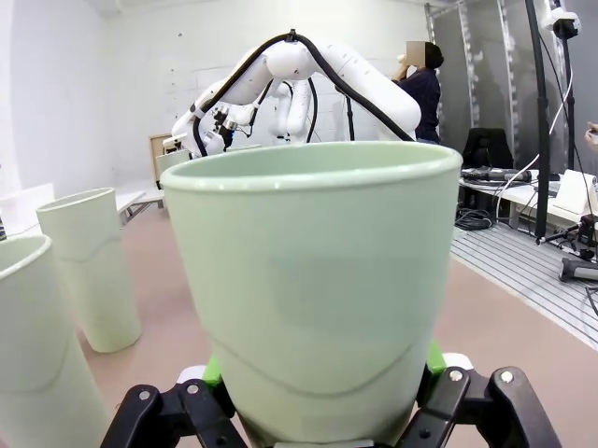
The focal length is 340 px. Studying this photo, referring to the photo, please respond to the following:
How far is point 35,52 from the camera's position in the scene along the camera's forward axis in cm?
146.5

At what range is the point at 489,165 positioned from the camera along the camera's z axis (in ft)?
8.244

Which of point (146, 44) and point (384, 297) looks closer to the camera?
point (384, 297)

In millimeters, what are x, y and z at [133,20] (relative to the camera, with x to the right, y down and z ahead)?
(-1805, -2280, 2841)

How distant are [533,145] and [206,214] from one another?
11.040ft

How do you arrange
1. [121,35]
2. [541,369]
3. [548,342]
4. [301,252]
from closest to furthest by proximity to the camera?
1. [301,252]
2. [541,369]
3. [548,342]
4. [121,35]

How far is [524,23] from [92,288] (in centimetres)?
357.2

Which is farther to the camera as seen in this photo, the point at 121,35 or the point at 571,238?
the point at 121,35

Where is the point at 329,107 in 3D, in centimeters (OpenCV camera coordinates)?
(28.7, -120.6, 316.4)

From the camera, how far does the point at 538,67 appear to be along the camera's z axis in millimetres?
472

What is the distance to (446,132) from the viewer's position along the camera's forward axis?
3664 mm

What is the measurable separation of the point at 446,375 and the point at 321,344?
50 millimetres

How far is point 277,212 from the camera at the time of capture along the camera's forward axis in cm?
5.7

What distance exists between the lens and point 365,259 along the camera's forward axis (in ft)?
0.200

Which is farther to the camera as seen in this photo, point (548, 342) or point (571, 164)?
point (571, 164)

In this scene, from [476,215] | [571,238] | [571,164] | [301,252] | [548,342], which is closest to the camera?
[301,252]

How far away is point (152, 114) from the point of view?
3221 millimetres

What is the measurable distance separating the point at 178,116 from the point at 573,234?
3.549 metres

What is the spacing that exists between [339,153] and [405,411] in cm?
9.1

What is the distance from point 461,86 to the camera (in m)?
3.281

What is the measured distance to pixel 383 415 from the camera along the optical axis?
0.085 meters

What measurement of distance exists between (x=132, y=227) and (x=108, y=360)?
1.924 feet

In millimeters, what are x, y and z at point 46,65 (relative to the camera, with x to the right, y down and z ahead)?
(-1724, -1121, 1630)
